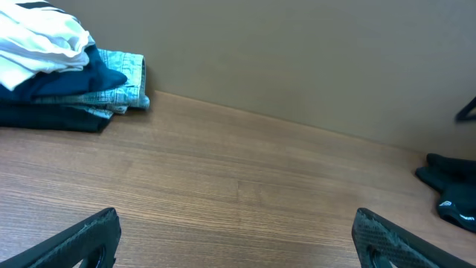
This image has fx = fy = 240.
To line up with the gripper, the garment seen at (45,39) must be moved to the right in this image.
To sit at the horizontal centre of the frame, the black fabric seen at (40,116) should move right.
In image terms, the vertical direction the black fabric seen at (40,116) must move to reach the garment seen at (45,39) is up.
